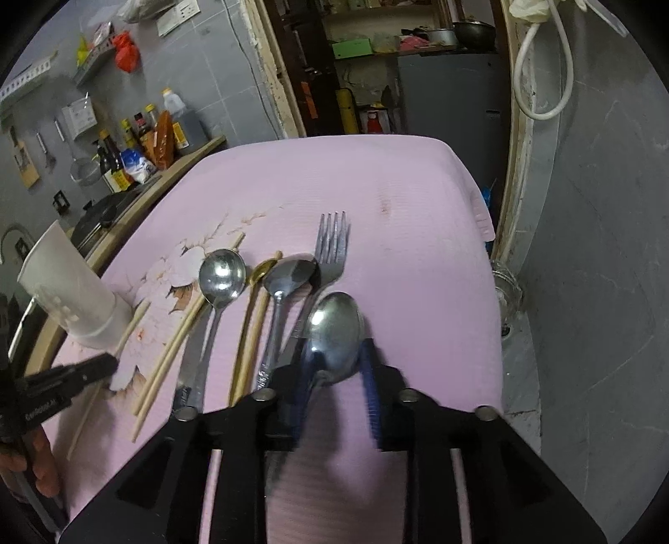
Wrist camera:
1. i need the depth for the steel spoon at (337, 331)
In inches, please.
About 4.9 in
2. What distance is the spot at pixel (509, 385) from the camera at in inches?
About 25.7 in
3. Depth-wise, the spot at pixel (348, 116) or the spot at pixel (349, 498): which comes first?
The spot at pixel (349, 498)
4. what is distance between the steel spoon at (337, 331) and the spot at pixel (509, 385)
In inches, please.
About 33.8 in
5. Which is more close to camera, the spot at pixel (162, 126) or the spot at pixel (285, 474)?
The spot at pixel (285, 474)
